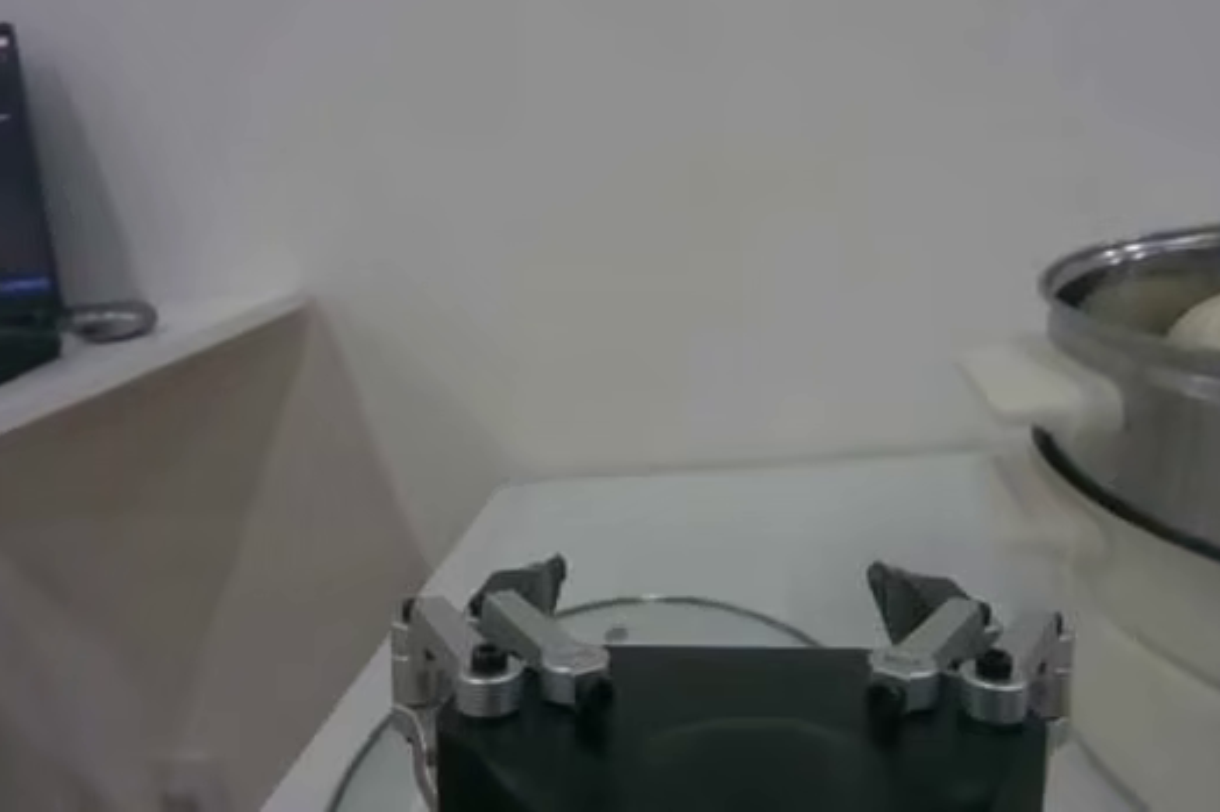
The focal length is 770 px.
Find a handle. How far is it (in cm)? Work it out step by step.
Pixel: (1037, 387)
Edge pixels: (963, 368), (1120, 400)
Size in pixels = √((1120 - 963)² + (400 - 368)²) = 160 px
Physical size ≈ 7.0 cm
Distance = focal length × physical size / size in pixels = 770 × 7.0 / 160 = 33.7 cm
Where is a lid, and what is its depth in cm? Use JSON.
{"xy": [653, 620], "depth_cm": 51.8}
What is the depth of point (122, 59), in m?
0.69
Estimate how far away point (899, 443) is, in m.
0.71
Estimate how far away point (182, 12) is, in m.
0.67
